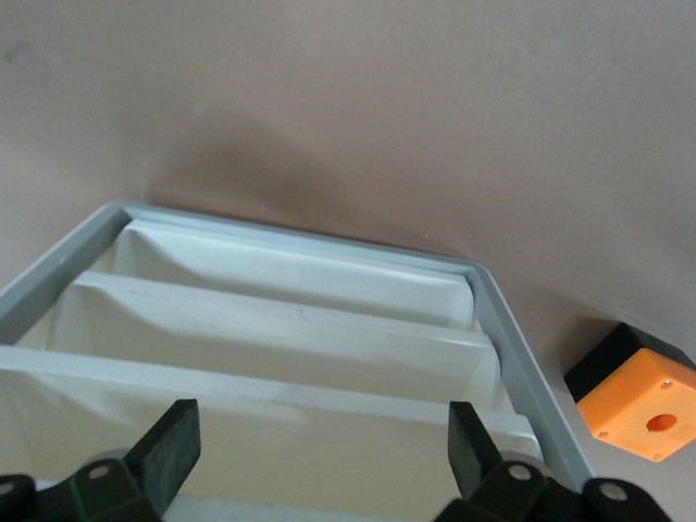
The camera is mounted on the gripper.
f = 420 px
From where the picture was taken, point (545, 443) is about 203 mm away.
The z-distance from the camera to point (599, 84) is 259 mm.
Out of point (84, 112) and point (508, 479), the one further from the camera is point (84, 112).
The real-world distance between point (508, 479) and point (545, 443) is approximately 120 mm.
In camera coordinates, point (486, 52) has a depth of 253 mm.
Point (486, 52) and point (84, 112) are 264 mm apart.
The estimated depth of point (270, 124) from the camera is 280 mm.
